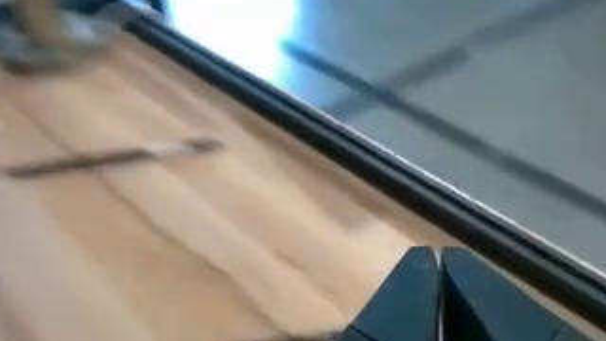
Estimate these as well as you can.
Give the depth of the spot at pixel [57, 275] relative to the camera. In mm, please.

402

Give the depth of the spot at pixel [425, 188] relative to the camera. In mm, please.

425

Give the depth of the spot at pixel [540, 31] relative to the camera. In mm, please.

2546

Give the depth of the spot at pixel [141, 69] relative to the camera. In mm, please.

615

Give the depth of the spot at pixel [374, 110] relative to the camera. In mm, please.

2106

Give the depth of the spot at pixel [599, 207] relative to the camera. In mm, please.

1645

